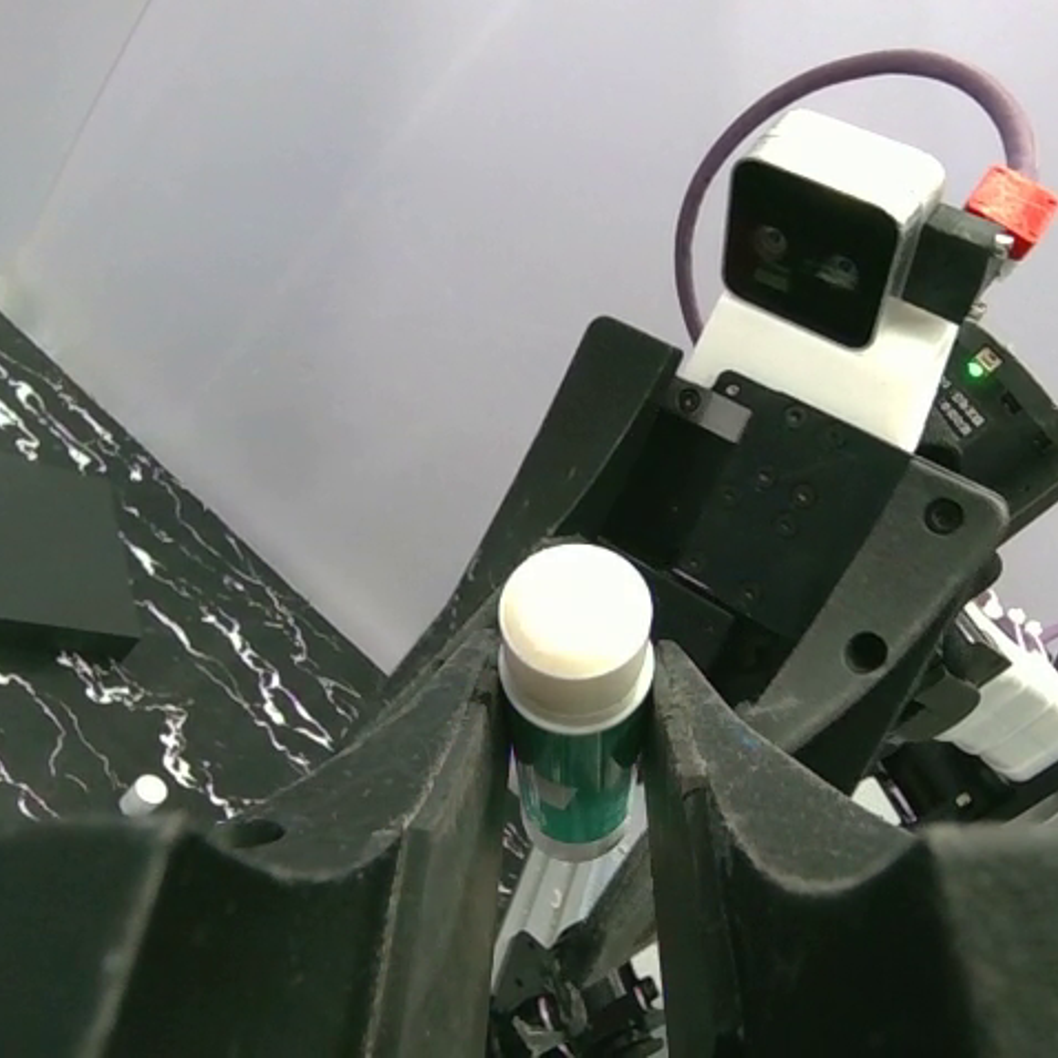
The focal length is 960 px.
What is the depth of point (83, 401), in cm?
83.8
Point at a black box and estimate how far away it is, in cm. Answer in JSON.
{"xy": [36, 514], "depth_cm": 67.7}
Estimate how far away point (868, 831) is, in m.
0.076
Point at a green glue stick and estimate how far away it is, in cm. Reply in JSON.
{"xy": [576, 598], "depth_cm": 10.8}
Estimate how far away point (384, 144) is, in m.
0.768
